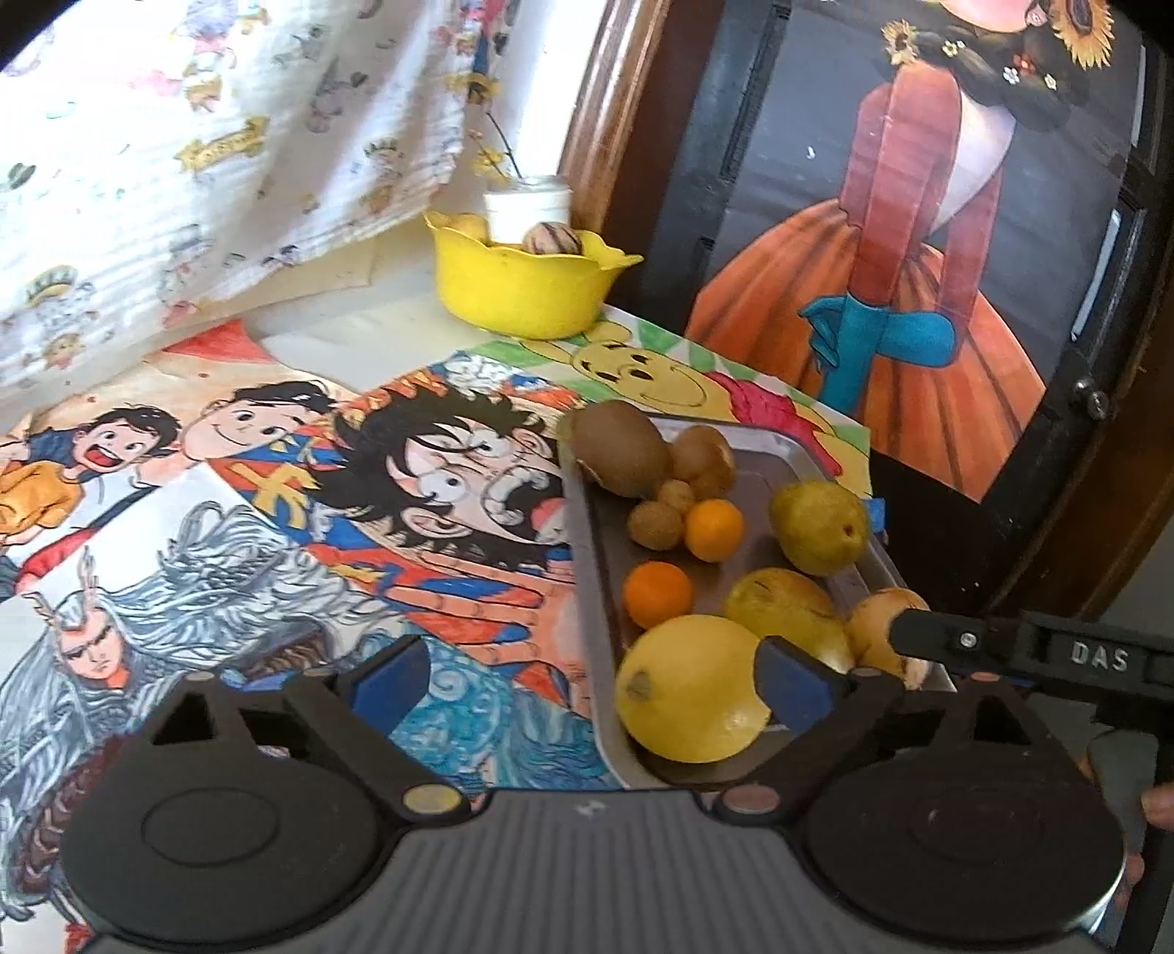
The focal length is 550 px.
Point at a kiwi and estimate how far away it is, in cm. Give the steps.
Location: (617, 445)
Opposite edges: (585, 472), (654, 426)
Span in the image = √((654 - 585)² + (472 - 426)²) = 83 px
Actual span ≈ 5.0 cm
Distance from the camera = focal length × actual span / span in the image = 550 × 5.0 / 83 = 33.1 cm
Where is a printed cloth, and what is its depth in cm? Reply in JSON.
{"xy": [193, 153], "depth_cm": 20.9}
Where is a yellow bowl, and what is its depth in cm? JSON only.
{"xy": [503, 289], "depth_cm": 44.8}
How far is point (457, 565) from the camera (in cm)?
25.2
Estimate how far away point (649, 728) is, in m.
0.171
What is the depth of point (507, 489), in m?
0.311
